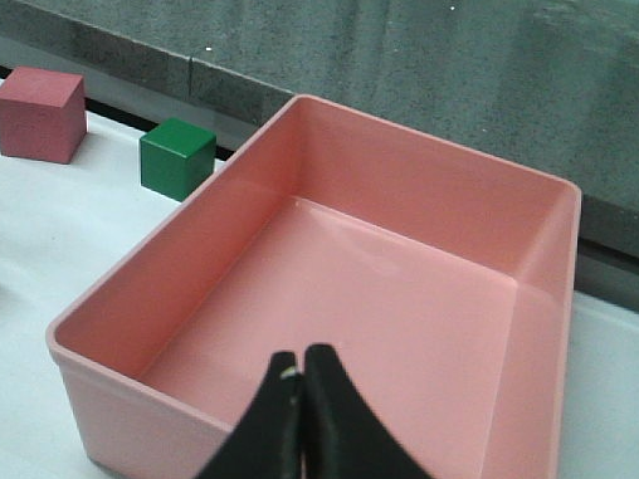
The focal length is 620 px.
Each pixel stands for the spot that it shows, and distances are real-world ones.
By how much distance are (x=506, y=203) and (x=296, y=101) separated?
191 mm

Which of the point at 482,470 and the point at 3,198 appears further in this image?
the point at 3,198

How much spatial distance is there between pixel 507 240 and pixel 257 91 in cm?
25.2

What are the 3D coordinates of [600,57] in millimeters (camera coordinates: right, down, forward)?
(342, -222, 768)

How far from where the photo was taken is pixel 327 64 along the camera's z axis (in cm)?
60.3

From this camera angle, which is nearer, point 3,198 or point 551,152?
point 3,198

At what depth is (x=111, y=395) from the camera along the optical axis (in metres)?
0.291

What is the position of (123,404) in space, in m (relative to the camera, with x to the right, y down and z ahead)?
(-0.092, 0.077, 0.291)

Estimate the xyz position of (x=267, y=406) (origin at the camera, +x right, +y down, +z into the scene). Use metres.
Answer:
(-0.008, 0.024, 0.090)

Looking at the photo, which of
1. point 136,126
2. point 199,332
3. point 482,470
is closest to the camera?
point 482,470

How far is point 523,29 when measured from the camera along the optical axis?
0.800m

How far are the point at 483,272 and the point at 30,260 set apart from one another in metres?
0.368

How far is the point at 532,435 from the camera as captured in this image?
0.328 metres

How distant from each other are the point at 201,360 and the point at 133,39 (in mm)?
319

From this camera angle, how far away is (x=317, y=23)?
2.252 ft

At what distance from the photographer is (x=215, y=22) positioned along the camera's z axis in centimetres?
63.4

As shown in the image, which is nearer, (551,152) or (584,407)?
(584,407)

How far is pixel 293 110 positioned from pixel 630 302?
1.080 feet

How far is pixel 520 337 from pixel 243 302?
0.201 m

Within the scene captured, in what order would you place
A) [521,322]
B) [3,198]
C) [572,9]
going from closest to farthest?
[521,322]
[3,198]
[572,9]

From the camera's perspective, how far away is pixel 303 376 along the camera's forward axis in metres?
0.101

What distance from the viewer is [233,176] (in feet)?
1.415

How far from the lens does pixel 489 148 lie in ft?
1.736
